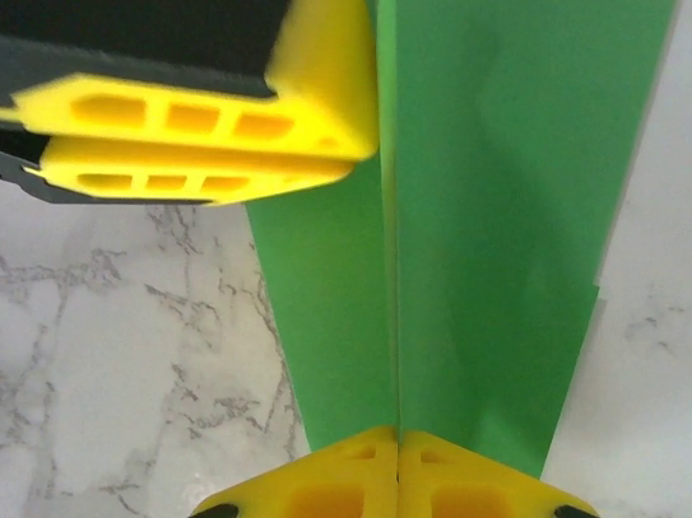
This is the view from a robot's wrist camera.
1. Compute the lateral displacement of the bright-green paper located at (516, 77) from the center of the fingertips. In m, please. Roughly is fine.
right by 0.03
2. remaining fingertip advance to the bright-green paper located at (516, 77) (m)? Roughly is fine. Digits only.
0.07
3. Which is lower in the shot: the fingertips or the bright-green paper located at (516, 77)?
the fingertips
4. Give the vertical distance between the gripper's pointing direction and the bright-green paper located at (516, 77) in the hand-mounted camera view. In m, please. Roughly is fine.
up by 0.06
